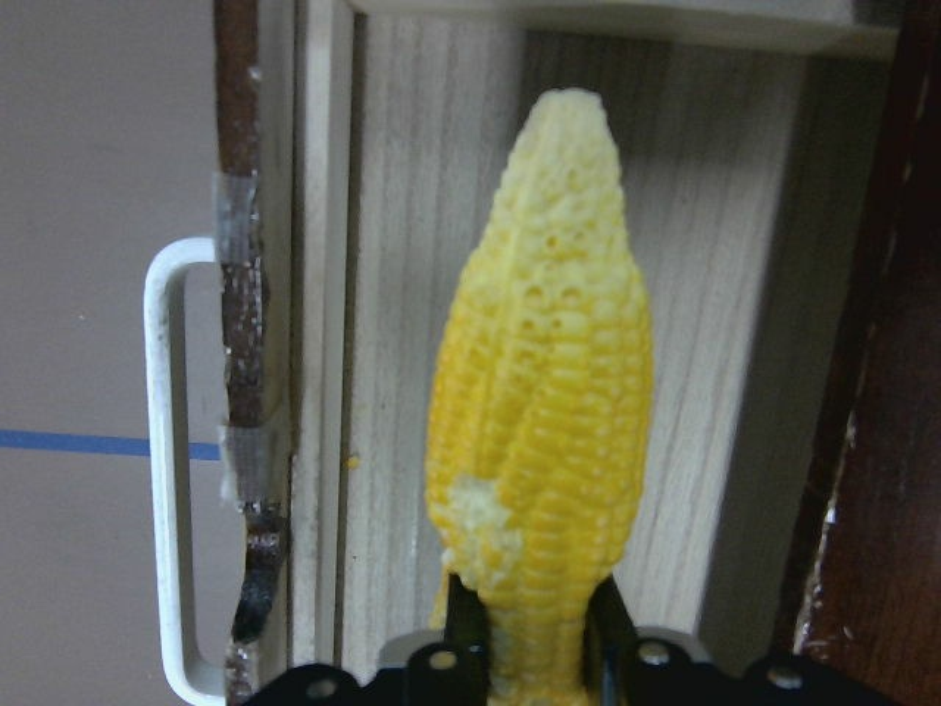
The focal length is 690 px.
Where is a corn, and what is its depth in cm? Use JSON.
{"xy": [544, 378], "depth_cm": 11.4}
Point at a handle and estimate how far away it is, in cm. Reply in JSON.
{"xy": [178, 536], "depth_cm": 22.6}
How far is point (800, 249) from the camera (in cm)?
22.5
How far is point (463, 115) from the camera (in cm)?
20.9
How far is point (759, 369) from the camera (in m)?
0.238
